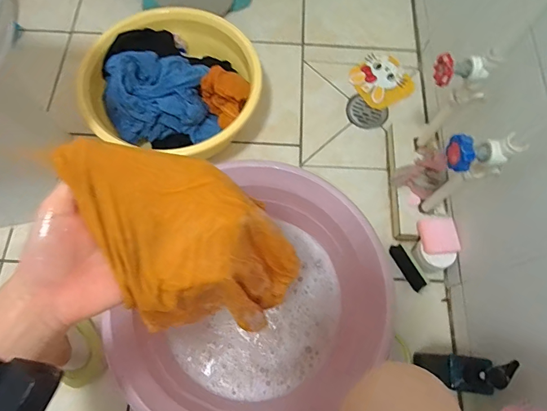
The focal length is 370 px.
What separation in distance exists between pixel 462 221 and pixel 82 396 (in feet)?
2.62

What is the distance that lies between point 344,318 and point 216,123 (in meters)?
0.49

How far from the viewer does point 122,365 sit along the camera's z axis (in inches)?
22.52

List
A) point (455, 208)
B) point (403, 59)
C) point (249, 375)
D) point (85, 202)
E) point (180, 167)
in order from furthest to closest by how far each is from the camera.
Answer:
point (403, 59) > point (455, 208) > point (249, 375) > point (180, 167) > point (85, 202)

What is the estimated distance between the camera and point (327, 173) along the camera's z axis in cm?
87.2

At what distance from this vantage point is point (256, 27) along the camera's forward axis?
101.2 centimetres

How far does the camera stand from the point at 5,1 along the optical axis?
45.7 centimetres

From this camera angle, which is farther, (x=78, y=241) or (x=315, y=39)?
(x=315, y=39)

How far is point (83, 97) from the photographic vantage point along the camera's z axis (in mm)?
772

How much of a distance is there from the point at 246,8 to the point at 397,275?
2.654 feet

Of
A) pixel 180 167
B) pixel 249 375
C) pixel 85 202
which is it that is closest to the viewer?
pixel 85 202

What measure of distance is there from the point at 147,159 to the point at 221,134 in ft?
1.50

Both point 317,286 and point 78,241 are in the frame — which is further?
point 317,286

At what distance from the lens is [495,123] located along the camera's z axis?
0.70m

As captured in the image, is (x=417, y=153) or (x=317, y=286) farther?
(x=417, y=153)

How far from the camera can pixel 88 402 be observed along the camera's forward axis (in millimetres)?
693

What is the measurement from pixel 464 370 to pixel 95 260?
22.13 inches

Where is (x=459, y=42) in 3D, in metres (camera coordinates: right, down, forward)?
(0.448, -0.392, 0.904)

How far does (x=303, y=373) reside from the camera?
69.6 cm

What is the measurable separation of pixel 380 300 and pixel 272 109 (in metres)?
0.54

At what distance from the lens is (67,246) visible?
0.27 meters

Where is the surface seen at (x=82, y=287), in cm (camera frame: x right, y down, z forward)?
(-13.9, 5.9, 27.3)

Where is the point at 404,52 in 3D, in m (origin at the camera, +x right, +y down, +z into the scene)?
(0.352, -0.409, 1.006)
